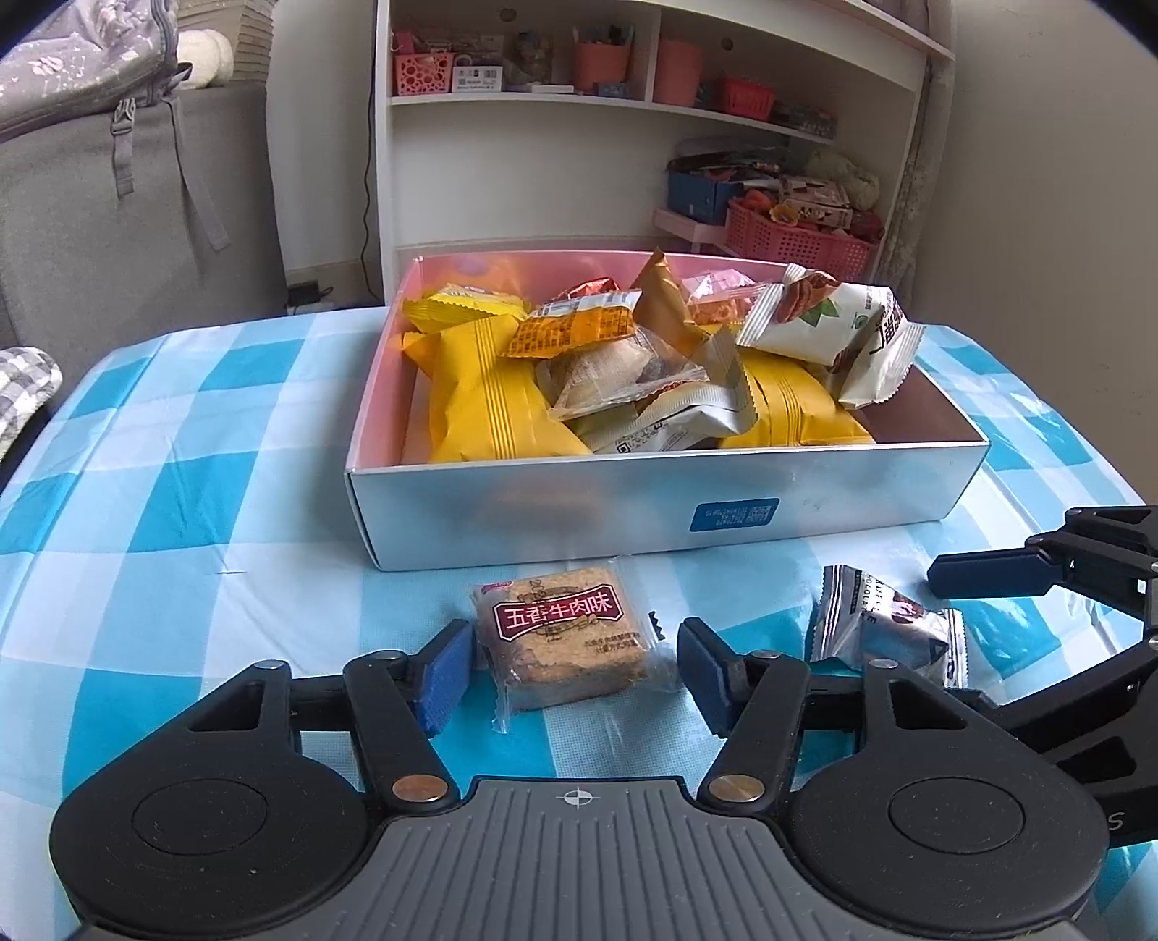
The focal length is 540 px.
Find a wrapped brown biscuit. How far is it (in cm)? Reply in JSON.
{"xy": [561, 634], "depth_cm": 14.5}
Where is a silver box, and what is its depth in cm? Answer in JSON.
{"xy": [651, 507], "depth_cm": 17.3}
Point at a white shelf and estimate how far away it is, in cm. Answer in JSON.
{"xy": [651, 106], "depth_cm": 81.8}
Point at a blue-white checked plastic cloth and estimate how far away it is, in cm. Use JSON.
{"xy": [180, 471], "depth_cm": 19.7}
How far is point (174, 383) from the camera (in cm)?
24.4
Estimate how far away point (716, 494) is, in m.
0.17
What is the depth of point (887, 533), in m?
0.20
